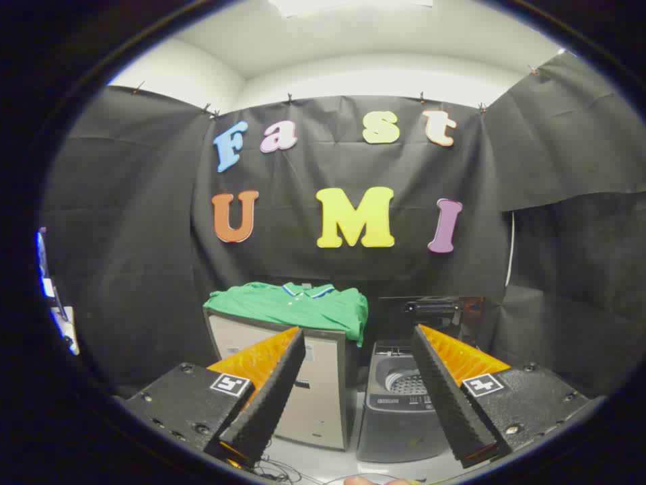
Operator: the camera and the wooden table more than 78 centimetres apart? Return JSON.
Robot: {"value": null}
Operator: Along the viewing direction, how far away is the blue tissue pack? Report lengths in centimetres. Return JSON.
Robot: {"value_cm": null}
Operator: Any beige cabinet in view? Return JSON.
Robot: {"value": true}
